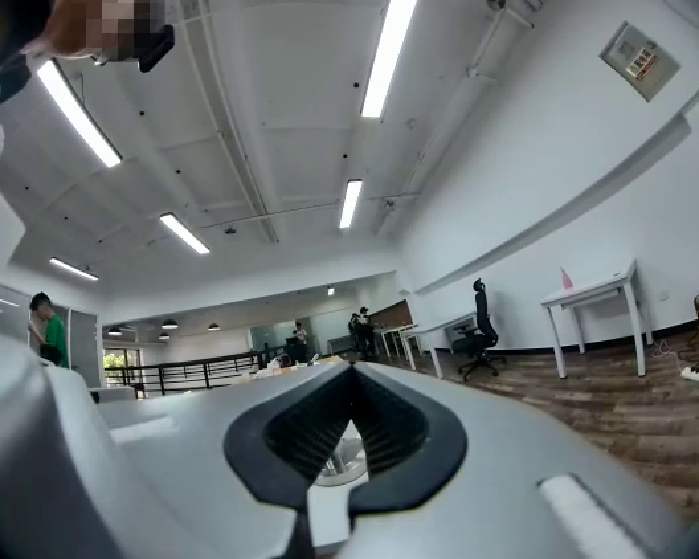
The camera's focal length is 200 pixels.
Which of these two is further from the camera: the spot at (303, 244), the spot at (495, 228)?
the spot at (303, 244)
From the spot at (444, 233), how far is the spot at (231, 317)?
5.46 meters
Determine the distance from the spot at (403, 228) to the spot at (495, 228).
2.38 meters
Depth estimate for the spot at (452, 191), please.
2.65 meters
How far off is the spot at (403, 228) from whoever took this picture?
4.35 meters
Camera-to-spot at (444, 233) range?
3.11 meters
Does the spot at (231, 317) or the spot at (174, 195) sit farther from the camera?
the spot at (231, 317)
